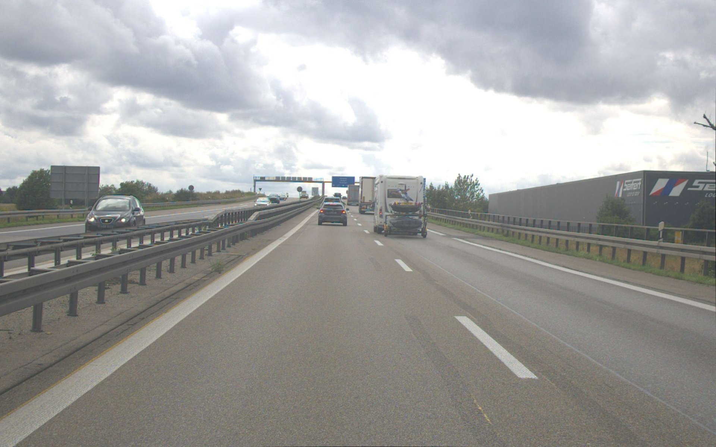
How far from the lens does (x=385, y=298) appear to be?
66.3 feet

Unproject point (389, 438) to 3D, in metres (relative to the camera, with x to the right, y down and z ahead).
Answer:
(0.22, 1.41, 8.25)

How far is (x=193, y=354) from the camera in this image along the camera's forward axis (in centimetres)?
1265

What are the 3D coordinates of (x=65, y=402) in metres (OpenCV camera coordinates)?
(-2.18, 1.37, 9.57)

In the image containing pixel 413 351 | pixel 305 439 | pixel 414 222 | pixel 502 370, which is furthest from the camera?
pixel 414 222

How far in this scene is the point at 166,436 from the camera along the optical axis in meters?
8.35

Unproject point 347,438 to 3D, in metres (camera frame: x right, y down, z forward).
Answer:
(-0.05, 1.41, 8.29)

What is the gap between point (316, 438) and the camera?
27.0ft

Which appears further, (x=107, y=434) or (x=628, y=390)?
(x=628, y=390)

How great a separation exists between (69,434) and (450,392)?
10.7ft

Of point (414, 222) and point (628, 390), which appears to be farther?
point (414, 222)

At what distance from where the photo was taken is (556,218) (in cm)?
5323

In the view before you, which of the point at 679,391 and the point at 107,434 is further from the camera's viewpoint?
the point at 679,391

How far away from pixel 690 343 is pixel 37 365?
23.0 feet

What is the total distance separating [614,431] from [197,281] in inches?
627

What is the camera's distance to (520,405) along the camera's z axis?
9.62 m

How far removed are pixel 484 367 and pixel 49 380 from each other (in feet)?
12.9

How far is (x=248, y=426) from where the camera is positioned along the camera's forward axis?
8.64m

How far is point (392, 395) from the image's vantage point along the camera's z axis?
10.1 metres

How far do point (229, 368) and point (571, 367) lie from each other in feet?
10.4

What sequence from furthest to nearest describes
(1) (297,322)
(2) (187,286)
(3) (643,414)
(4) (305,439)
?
1. (2) (187,286)
2. (1) (297,322)
3. (3) (643,414)
4. (4) (305,439)

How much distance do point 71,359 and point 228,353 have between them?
1.53 metres

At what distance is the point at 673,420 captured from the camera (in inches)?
360
